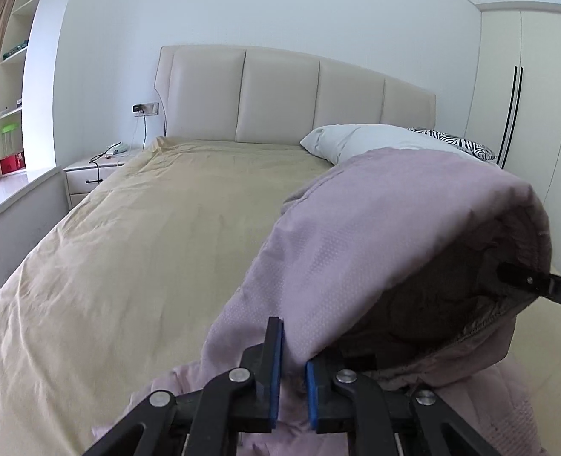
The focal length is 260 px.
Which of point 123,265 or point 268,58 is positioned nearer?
point 123,265

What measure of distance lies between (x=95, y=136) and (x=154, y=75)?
598mm

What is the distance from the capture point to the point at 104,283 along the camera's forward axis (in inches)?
13.66

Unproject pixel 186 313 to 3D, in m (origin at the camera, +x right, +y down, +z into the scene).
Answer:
(-0.130, 0.115, 0.329)

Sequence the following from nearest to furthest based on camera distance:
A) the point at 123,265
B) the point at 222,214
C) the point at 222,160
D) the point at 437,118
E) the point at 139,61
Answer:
the point at 123,265 → the point at 222,214 → the point at 222,160 → the point at 139,61 → the point at 437,118

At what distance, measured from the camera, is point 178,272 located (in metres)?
0.407

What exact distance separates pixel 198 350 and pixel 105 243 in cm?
32.7

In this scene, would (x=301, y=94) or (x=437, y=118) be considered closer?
(x=301, y=94)

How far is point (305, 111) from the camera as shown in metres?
1.465

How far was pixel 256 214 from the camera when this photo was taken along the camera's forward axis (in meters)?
0.642

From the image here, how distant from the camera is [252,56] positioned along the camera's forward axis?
1.304 metres

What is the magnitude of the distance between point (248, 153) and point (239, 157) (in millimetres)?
101

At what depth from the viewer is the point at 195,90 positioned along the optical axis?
1.341 m

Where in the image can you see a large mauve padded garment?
(374, 235)

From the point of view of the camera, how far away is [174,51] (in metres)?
1.248

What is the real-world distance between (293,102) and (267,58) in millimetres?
325

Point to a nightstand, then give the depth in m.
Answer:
(91,172), 1.217 m

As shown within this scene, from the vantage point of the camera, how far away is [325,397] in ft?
0.198

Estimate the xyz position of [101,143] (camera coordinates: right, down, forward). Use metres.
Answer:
(-1.274, -0.640, 1.478)
